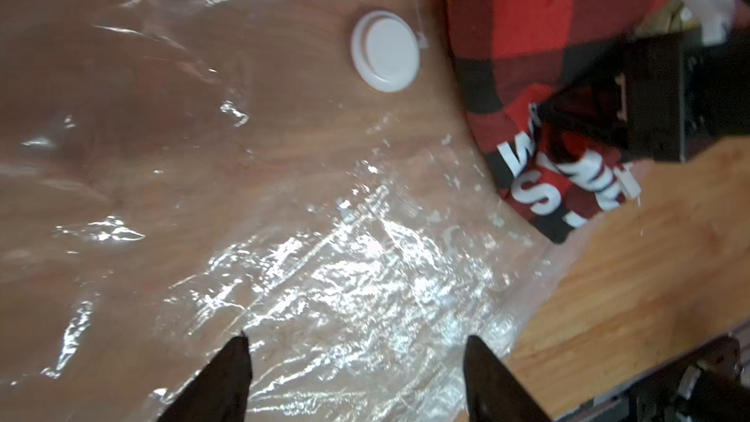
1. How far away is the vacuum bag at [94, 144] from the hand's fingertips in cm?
18.8 cm
